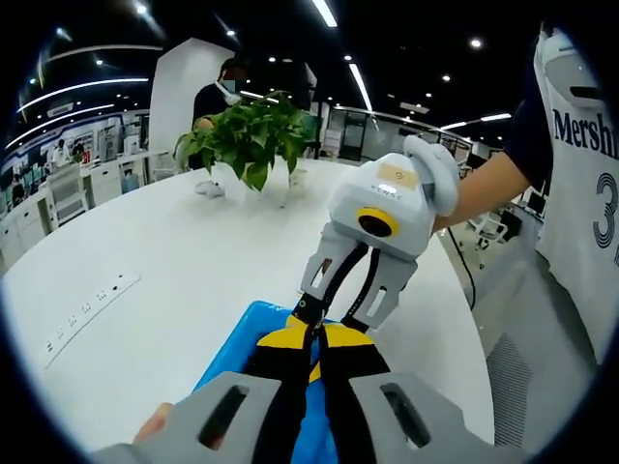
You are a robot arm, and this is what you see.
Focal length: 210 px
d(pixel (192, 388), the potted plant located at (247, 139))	50 cm.
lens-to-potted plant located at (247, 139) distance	45 cm.
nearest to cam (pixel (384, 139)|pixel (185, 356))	Pixel (185, 356).
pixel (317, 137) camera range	172 cm.
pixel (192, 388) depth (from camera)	14 cm.
